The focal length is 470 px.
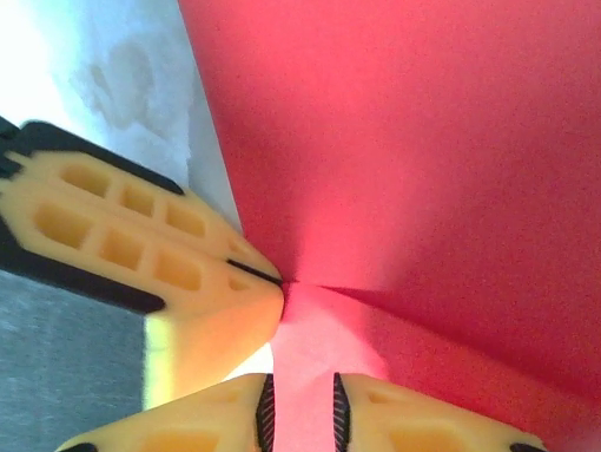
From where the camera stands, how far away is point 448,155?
7.6 centimetres

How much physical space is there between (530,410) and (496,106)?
0.172ft

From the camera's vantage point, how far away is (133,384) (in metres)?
0.090

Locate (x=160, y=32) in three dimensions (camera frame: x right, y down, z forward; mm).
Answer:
(-37, -51, 120)

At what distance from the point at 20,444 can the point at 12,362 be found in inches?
0.92

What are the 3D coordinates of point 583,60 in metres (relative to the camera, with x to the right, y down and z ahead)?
(0.037, -0.021, 0.059)

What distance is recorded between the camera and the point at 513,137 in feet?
0.223

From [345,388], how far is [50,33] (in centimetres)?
16.4

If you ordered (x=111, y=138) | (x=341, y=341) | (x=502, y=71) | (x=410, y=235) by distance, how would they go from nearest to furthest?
(x=502, y=71) < (x=410, y=235) < (x=341, y=341) < (x=111, y=138)

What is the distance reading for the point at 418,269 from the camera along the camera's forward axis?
0.288 ft

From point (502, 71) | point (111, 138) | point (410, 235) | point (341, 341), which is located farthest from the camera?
point (111, 138)

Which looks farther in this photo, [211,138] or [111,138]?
[111,138]

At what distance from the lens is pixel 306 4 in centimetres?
8.6

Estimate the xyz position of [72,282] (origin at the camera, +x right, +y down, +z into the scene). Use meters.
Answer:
(-0.038, 0.010, 0.078)

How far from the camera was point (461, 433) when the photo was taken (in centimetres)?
6.7

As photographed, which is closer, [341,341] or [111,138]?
[341,341]

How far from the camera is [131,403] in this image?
0.092 m

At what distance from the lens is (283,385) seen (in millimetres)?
134

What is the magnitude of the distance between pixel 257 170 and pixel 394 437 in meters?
0.066

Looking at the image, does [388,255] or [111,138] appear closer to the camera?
[388,255]

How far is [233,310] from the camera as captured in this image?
0.098 m

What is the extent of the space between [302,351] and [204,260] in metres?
0.038

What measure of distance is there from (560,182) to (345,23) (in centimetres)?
4.4
